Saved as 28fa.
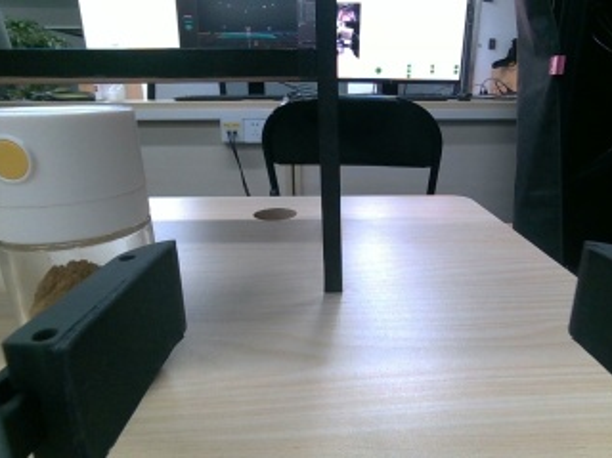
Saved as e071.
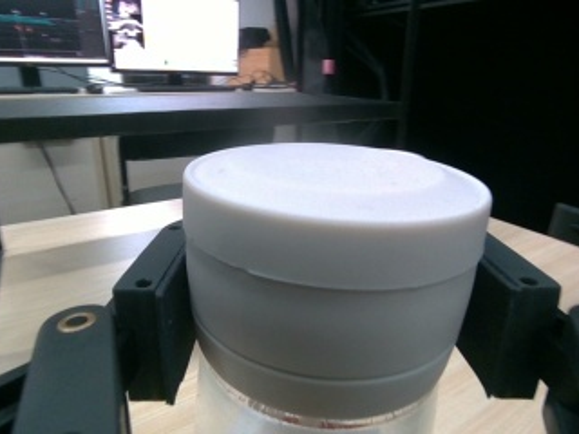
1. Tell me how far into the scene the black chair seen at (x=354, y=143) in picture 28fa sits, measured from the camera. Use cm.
~88.0 cm
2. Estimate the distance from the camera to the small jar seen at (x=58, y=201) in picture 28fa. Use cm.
~18.7 cm
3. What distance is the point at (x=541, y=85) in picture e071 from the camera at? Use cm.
~106.1 cm
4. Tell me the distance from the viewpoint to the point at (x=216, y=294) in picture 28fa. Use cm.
~30.1 cm
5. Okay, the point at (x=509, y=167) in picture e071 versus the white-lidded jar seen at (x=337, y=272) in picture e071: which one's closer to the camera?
The white-lidded jar seen at (x=337, y=272) in picture e071
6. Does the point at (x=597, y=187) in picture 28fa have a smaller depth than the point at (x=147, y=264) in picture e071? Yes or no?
No
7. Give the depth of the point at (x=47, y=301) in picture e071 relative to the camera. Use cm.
~33.7 cm
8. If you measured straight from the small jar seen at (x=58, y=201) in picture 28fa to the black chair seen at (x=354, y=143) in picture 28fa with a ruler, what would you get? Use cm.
~74.4 cm
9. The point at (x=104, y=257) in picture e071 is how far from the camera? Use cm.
~42.0 cm
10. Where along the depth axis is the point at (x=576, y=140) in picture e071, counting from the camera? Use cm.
~101.4 cm
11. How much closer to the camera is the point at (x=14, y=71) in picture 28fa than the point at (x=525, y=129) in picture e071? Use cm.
86.4 cm
